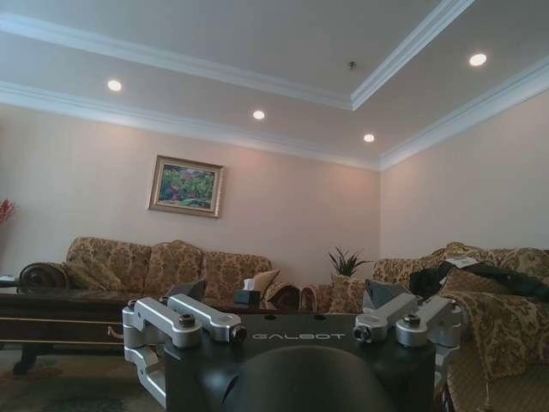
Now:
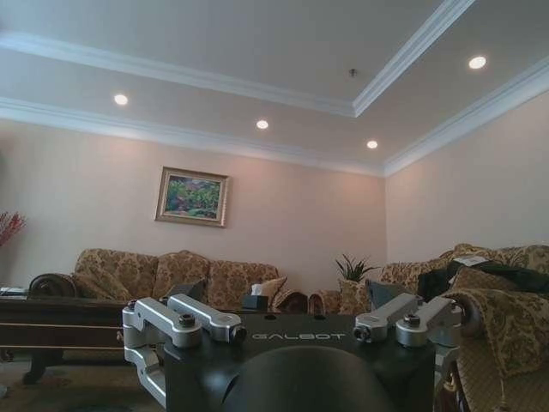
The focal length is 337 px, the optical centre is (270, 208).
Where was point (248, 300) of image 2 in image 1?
[241, 295]
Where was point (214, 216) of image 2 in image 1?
[207, 206]
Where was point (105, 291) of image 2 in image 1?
[96, 281]
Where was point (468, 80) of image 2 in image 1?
[468, 76]
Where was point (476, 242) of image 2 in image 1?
[469, 240]
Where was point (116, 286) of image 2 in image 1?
[108, 276]
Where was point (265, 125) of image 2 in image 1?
[261, 116]
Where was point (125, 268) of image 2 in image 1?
[118, 257]
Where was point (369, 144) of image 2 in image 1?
[365, 137]
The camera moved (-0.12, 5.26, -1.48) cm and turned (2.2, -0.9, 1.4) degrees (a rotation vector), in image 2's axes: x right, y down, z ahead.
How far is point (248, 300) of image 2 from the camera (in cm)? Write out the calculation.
Same point in image 1: (241, 295)
Lens distortion: small
Without the rotation = (241, 295) rotated by (-2.2, 0.9, -1.4) degrees = (248, 309)
Shift in y = 309 - 300 = 9 px, too small to triangulate
Depth ≈ 207.7 cm
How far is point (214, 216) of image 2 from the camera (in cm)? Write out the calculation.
Same point in image 1: (207, 206)
Lens distortion: small
Without the rotation = (207, 206) rotated by (-2.2, 0.9, -1.4) degrees = (213, 220)
Shift in y = 220 - 216 = 4 px, too small to triangulate
Depth ≈ 391.4 cm
